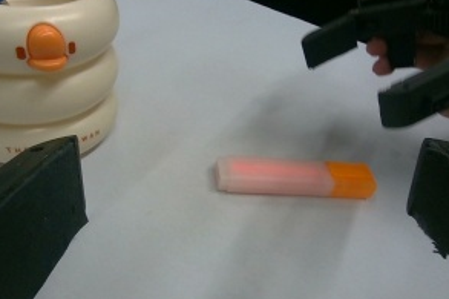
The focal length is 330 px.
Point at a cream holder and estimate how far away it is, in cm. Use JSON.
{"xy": [22, 55], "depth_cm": 15.3}
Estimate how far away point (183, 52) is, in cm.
36.3
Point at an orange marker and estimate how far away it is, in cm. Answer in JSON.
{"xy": [249, 175], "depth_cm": 22.1}
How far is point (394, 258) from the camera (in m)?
0.210
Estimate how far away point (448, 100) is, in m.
0.163
